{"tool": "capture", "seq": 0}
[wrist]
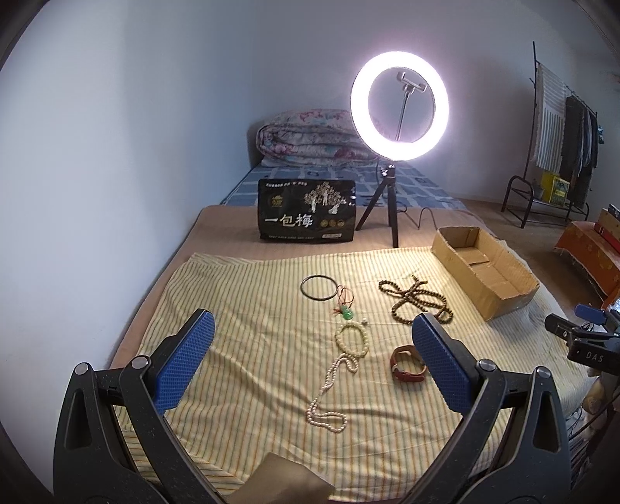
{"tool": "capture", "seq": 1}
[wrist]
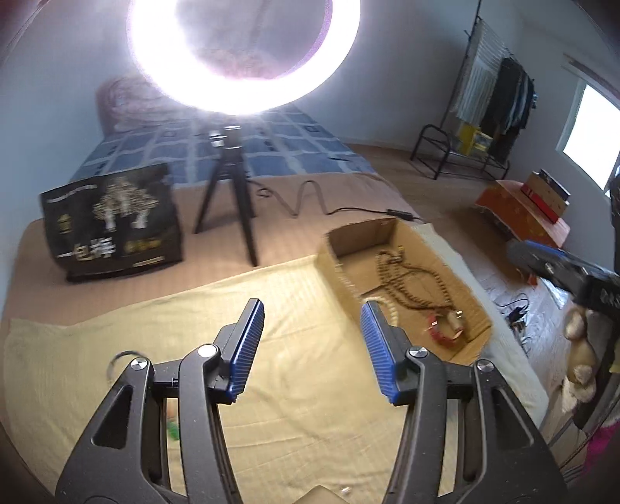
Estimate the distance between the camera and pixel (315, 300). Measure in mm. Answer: 327 millimetres from the camera.
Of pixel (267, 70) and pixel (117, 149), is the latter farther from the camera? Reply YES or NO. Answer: YES
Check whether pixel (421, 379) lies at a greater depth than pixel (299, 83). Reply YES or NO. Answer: NO
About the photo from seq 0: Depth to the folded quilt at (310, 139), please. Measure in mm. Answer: Approximately 1220 millimetres.
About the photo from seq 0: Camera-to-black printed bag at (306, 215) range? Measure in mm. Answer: 565 millimetres from the camera.
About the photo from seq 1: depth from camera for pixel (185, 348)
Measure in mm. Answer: 239 millimetres, roughly.
